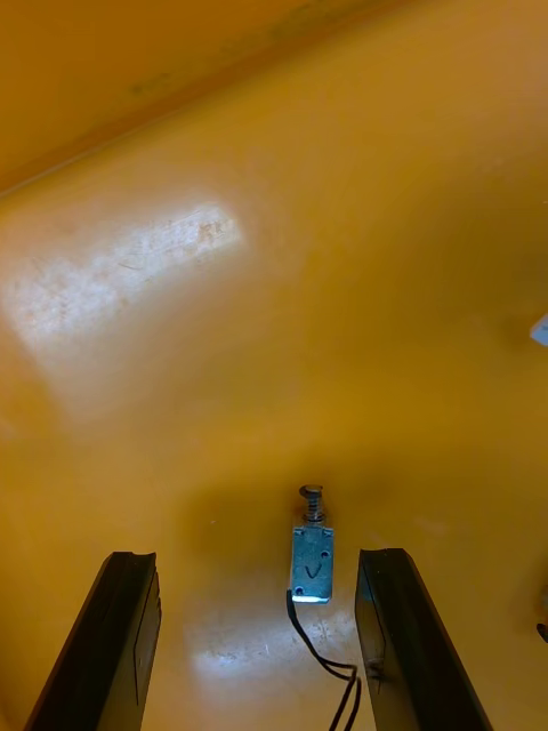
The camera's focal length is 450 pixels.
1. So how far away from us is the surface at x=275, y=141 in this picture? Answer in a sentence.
The estimated depth of the surface at x=275, y=141 from the camera is 106 mm.
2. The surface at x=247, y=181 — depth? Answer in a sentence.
From the lens, the surface at x=247, y=181 is about 108 mm away.
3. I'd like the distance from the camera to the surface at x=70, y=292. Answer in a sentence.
The camera sees the surface at x=70, y=292 at a depth of 117 mm.
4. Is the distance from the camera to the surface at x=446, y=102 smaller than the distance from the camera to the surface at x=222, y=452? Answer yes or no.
Yes
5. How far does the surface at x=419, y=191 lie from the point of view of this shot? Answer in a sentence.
The surface at x=419, y=191 is at a depth of 104 mm.
